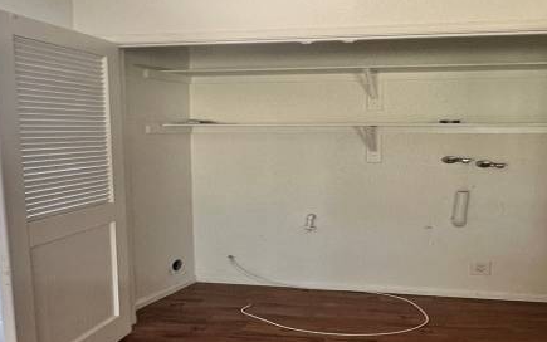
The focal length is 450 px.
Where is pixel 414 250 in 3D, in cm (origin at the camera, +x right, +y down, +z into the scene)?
(110, 62, 341)

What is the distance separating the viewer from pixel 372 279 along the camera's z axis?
139 inches

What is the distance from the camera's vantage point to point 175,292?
12.0 ft

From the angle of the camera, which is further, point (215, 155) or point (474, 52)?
point (215, 155)

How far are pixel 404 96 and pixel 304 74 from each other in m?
0.79

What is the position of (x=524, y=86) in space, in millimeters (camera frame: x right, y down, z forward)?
(1801, -606, 3076)

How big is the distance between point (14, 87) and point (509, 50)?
2958 mm

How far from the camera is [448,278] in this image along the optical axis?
11.0 ft

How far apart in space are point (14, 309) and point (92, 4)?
5.70ft

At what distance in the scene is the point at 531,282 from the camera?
3.22 metres

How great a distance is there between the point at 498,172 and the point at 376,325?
56.2 inches

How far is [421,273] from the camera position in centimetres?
342

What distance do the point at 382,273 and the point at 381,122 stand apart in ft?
3.91

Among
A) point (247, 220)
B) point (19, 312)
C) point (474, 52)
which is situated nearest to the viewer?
point (19, 312)

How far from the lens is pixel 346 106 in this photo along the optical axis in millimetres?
3471

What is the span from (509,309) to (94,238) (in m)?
2.78

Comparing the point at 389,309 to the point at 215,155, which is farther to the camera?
the point at 215,155

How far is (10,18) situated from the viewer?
199 cm

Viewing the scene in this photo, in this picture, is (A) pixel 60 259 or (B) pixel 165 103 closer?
(A) pixel 60 259

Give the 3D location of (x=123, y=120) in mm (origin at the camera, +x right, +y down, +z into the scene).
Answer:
(-951, -329, 2976)

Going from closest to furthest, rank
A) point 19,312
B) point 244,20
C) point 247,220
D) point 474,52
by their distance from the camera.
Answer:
point 19,312 → point 244,20 → point 474,52 → point 247,220

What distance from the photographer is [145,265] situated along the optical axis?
3365 millimetres

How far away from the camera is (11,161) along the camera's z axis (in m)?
2.00
